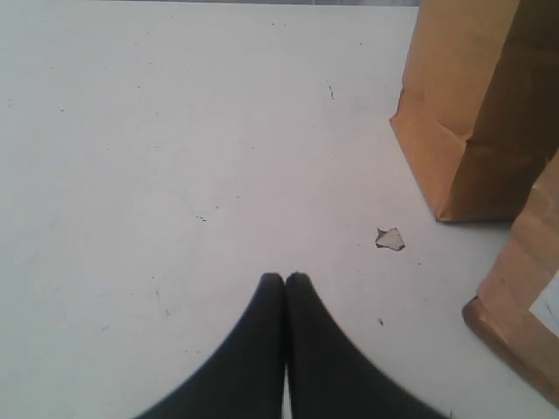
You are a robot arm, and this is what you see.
<question>wrist view, fingers at the bag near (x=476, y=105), up or down?</question>
<answer>up</answer>
<question>Left or right of the claw is the small torn scrap?</question>
<answer>right</answer>
<question>How far forward along the gripper's pointing direction does the bag sit relative to the gripper's fingertips? Report lengths in mm. No need to be exact. Digits only.</question>
<answer>150</answer>
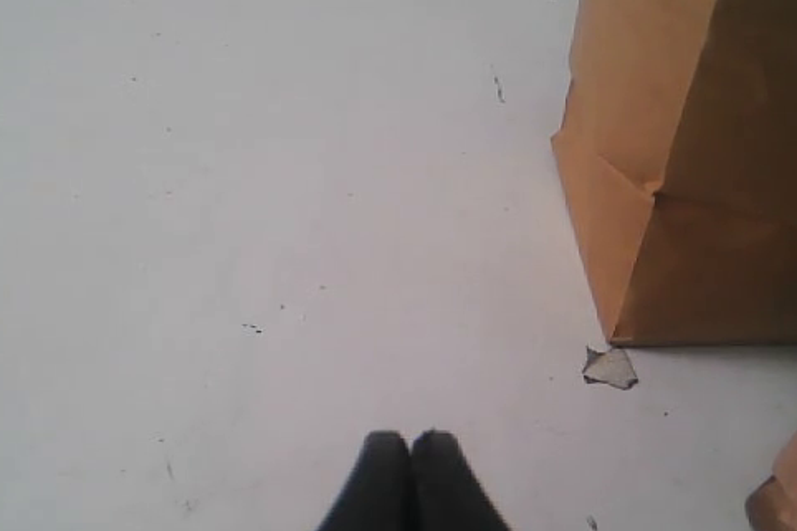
<question>wrist view, fingers at the bag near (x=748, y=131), up or down?</question>
<answer>up</answer>
<question>Left or right of the claw is the small paper scrap?</question>
<answer>right</answer>
<question>How far forward along the gripper's pointing direction does the small paper scrap sit relative to the gripper's fingertips? Report lengths in mm. No need to be exact. Digits only.</question>
<answer>179</answer>
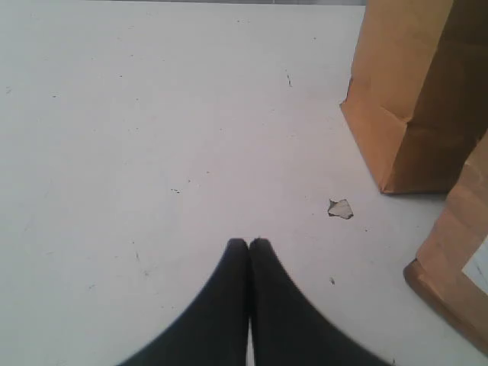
<question>wrist view, fingers at the bag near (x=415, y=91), up or down?</question>
<answer>up</answer>
<question>Left or right of the claw is the pouch?</question>
<answer>right</answer>
<question>How far forward along the gripper's pointing direction does the small white crumb sit relative to the gripper's fingertips? Report lengths in mm. No need to be exact. Digits only.</question>
<answer>180</answer>
